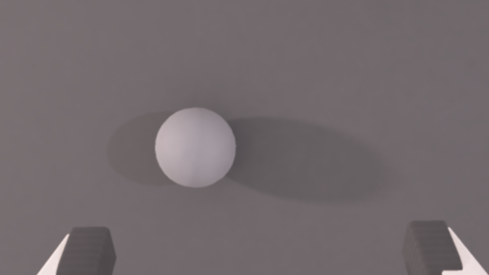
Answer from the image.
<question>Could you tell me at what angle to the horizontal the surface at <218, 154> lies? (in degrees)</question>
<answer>about 50°</answer>
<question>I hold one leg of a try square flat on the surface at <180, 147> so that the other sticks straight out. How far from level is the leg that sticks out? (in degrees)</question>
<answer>about 82°</answer>
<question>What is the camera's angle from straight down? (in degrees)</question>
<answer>about 14°</answer>
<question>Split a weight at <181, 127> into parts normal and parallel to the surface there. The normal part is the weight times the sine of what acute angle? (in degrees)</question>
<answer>about 54°</answer>
